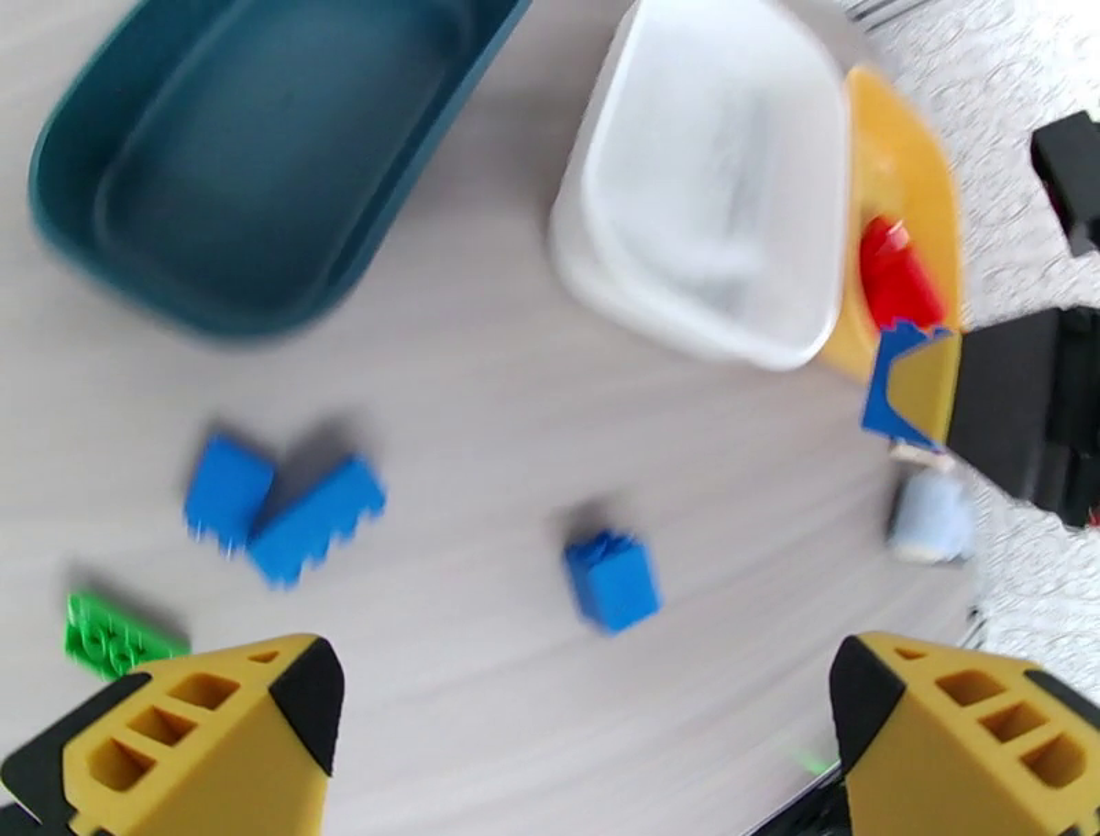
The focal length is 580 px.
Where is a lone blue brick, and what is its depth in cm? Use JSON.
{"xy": [611, 580], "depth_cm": 26.6}
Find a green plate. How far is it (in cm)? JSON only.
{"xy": [116, 635], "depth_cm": 17.0}
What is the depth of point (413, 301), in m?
0.26
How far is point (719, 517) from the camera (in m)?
0.33
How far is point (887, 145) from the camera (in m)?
0.41
